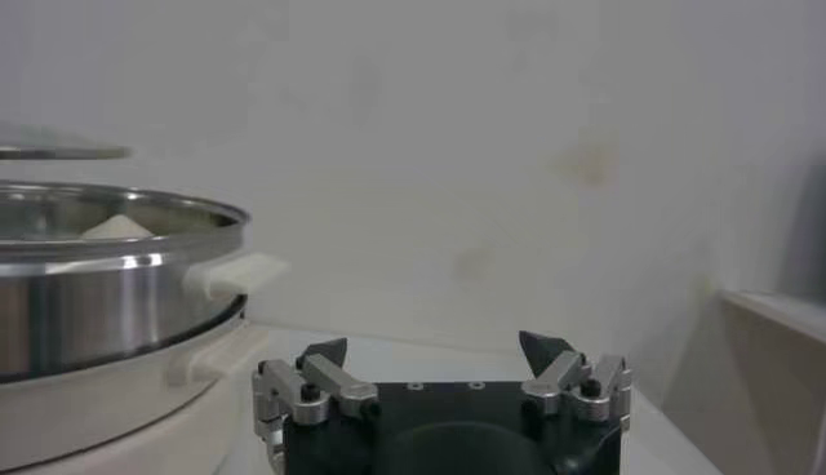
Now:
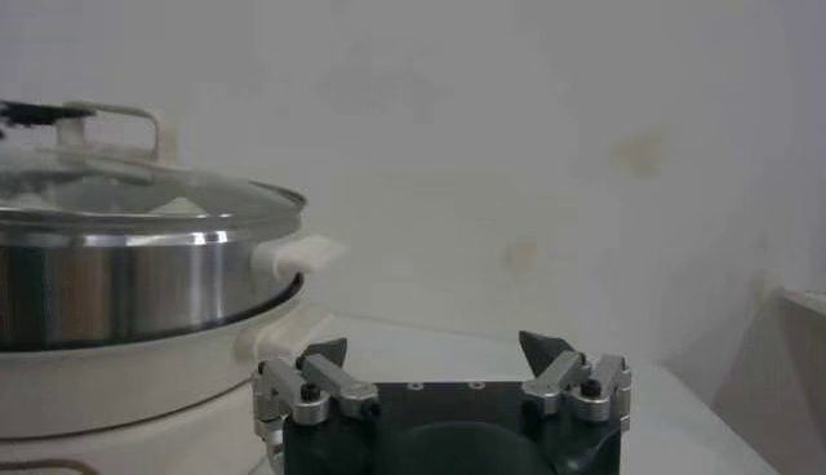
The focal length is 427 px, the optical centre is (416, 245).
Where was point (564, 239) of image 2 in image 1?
[519, 247]
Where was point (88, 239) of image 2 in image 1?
[2, 268]
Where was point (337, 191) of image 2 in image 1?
[294, 203]
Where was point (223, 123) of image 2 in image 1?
[175, 135]
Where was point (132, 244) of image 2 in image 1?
[53, 272]
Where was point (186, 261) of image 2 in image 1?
[116, 286]
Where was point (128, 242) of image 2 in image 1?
[48, 269]
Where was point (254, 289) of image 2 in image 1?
[192, 311]
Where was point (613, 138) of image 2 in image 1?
[563, 149]
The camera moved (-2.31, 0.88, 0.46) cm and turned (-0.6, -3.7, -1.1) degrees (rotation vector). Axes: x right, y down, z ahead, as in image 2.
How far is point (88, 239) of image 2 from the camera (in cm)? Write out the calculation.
In image 1: (2, 268)
Lens distortion: small
With the camera's turn undone = (2, 268) rotated by (0.6, 3.7, 1.1) degrees = (52, 255)
Parallax in x = 52 − 88 = -36 px
Pixels from centre = 52 − 416 = -364 px
Depth = (focal length × move right − pixels from centre × move ahead) ÷ parallax = (427 × (-2.31) − (-364) × 0.46) ÷ (-36) = (-986.37 − (-167.44)) ÷ (-36) = -818.93 ÷ (-36) = 22.7 cm
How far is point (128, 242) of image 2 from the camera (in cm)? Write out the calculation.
In image 1: (48, 269)
Lens distortion: small
With the camera's turn undone = (48, 269) rotated by (0.6, 3.7, 1.1) degrees = (93, 257)
Parallax in x = 93 − 128 = -35 px
Pixels from centre = 93 − 416 = -323 px
Depth = (focal length × move right − pixels from centre × move ahead) ÷ parallax = (427 × (-2.31) − (-323) × 0.46) ÷ (-35) = (-986.37 − (-148.58)) ÷ (-35) = -837.79 ÷ (-35) = 23.9 cm
